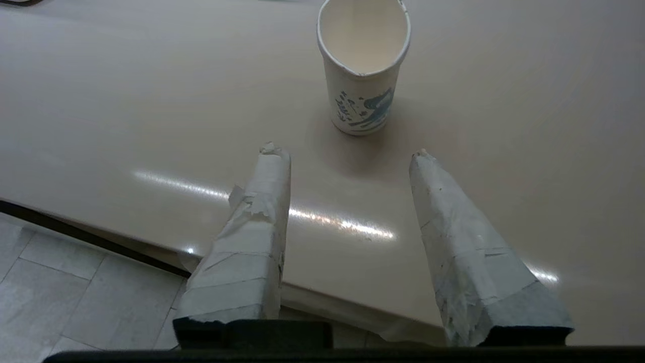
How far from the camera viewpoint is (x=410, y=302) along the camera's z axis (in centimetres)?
21.6

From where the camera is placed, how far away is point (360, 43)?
20.5 cm

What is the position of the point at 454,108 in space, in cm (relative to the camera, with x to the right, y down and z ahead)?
(11.2, -6.4, 28.1)

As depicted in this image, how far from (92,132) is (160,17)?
0.16 meters

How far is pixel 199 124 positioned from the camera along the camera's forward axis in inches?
11.63

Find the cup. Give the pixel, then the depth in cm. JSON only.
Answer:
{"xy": [363, 75], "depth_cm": 18.8}

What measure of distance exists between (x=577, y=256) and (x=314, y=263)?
0.586 ft

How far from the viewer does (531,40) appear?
0.31 metres

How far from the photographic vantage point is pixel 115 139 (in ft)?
0.97

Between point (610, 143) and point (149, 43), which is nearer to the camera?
point (610, 143)

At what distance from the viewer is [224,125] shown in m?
0.29

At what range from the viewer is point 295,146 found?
0.28 m

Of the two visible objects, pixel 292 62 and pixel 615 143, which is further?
pixel 292 62

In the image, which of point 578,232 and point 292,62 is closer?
point 578,232

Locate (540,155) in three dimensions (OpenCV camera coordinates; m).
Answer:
(0.169, -0.021, 0.255)

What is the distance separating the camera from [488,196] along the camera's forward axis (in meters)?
0.24

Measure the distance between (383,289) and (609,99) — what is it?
0.25 metres

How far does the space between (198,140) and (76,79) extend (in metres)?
0.17
